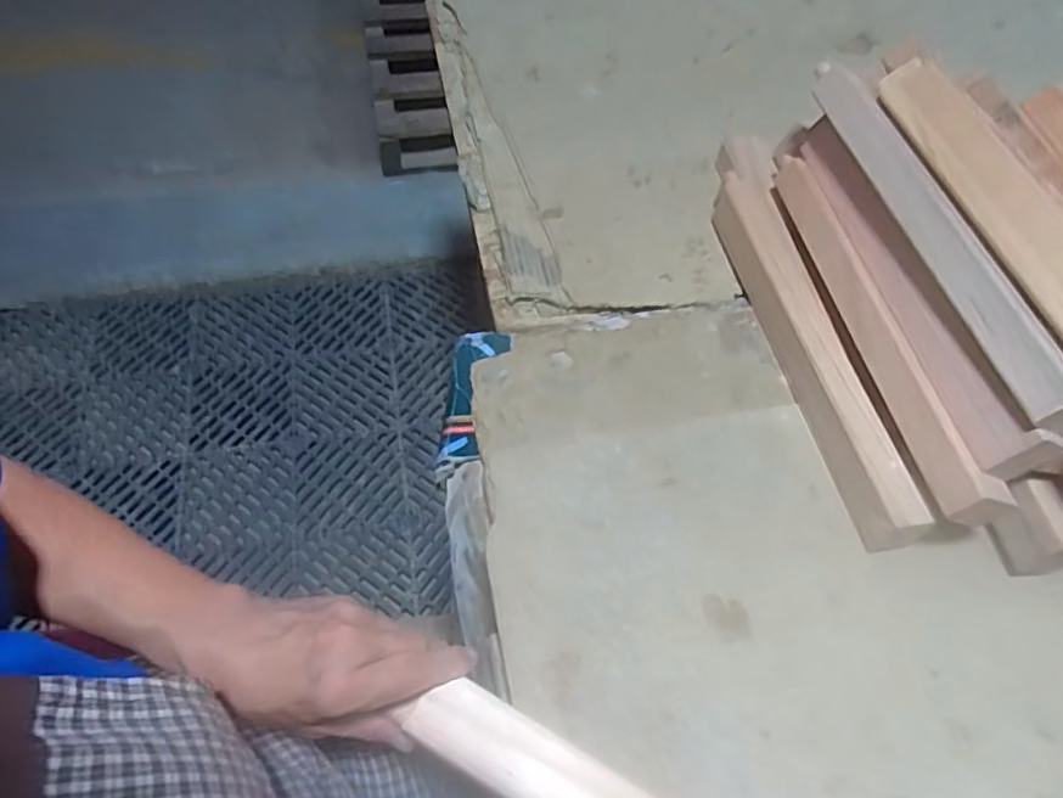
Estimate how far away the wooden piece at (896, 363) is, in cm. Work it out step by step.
Edges: (777, 182), (988, 522)
True size ≈ 29.5 cm
Size in pixels = √((988 − 777)² + (522 − 182)²) = 400 px
Focal length ≈ 720 px
Depth = focal length × true size ÷ size in pixels = 720 × 29.5 ÷ 400 = 53.1 cm
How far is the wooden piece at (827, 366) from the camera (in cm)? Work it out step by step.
Edges: (723, 178), (906, 545)
True size ≈ 32.1 cm
Size in pixels = √((906 − 723)² + (545 − 178)²) = 410 px
Depth = focal length × true size ÷ size in pixels = 720 × 32.1 ÷ 410 = 56.4 cm
